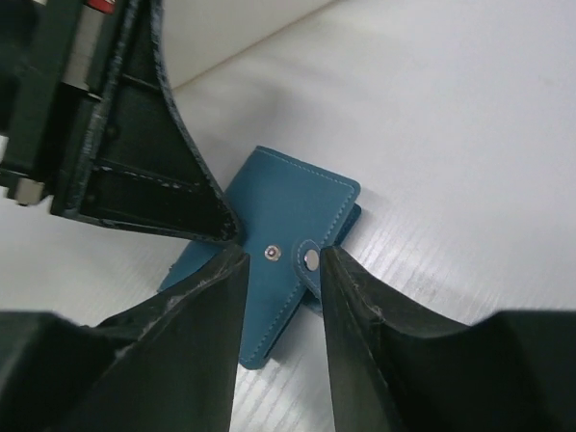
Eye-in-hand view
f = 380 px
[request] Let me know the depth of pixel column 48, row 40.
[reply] 13.0 cm.
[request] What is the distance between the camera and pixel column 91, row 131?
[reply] 14.8 cm.
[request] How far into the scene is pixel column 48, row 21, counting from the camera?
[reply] 12.8 cm.
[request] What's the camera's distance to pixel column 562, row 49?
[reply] 21.2 cm.
